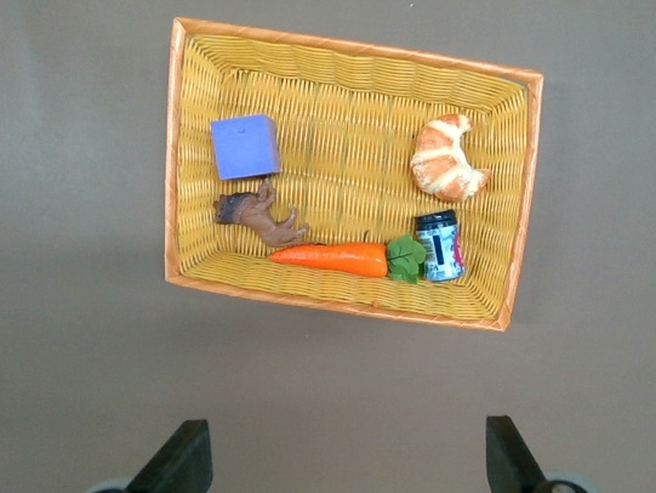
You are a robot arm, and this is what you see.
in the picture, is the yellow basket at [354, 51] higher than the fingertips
Yes.

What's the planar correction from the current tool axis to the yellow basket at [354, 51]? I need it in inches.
Left by 0.5 in, up by 8.9 in.

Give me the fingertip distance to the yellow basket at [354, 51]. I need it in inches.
16.1 in.

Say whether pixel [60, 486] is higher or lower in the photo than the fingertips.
Lower.

